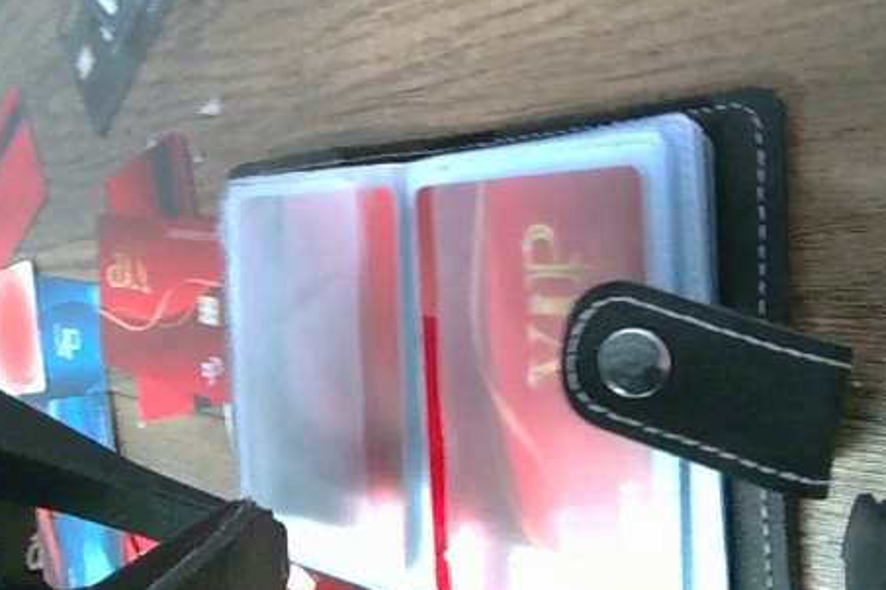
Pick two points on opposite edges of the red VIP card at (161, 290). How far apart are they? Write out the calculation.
Actual size ~ 5.3 cm
Edges: (159, 219), (165, 383)
Size in pixels = sqrt((165 - 159)**2 + (383 - 219)**2) = 164 px
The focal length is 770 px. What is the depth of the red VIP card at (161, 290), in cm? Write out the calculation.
Distance from the camera = focal length * actual size / size in pixels = 770 * 5.3 / 164 = 24.9 cm
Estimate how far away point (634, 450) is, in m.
0.13
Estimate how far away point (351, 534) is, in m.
0.17
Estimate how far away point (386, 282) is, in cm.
16.4
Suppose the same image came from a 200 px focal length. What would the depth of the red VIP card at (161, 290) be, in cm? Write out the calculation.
Distance from the camera = focal length * actual size / size in pixels = 200 * 5.3 / 164 = 6.5 cm
